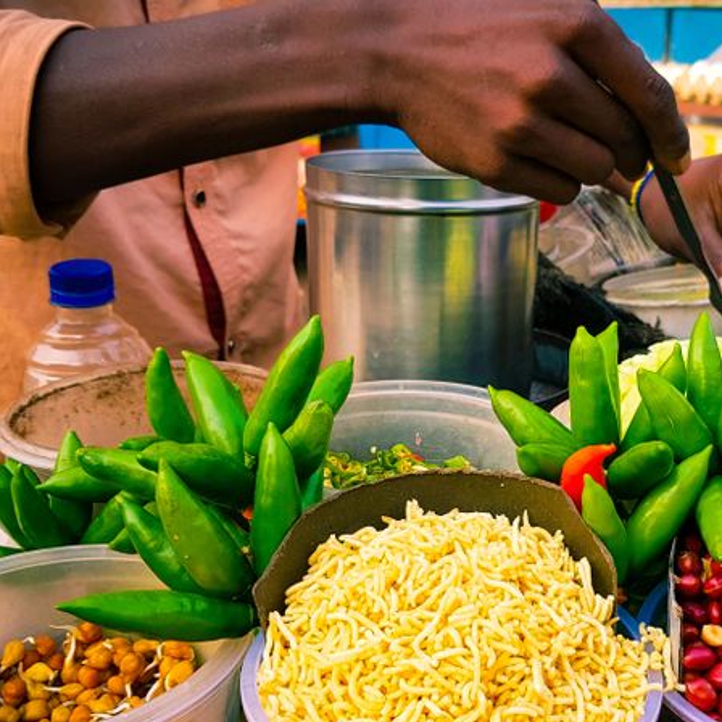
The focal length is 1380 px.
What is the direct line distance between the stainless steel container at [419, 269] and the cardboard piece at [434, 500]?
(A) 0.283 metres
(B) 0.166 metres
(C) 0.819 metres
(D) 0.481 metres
(A)
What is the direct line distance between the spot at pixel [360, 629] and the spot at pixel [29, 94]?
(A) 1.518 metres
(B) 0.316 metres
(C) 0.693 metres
(B)
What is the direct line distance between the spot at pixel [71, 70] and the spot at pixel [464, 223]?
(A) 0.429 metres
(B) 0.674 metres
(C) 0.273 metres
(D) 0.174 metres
(C)
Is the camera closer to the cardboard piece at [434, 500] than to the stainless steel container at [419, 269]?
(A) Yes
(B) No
(A)
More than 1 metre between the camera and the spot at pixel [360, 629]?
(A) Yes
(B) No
(B)
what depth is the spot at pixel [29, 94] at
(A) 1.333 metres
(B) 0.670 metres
(B)
